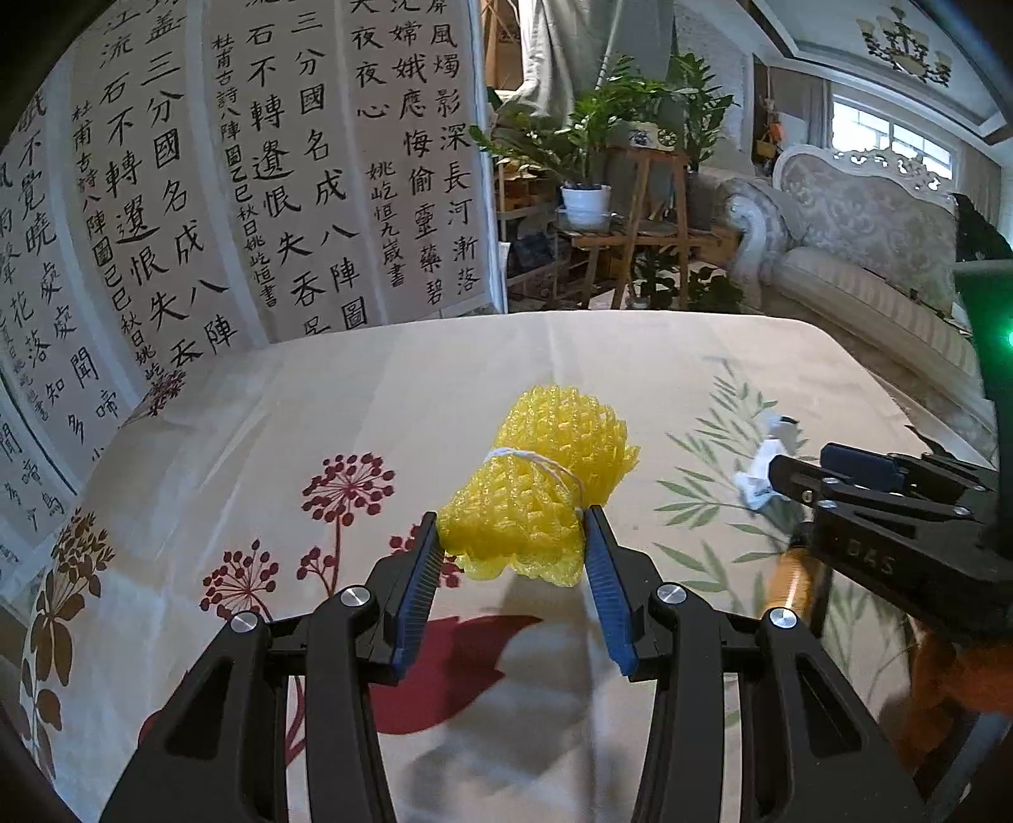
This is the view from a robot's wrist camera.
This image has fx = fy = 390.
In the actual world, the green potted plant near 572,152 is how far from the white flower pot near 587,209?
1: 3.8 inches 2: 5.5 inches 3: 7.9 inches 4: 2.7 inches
3
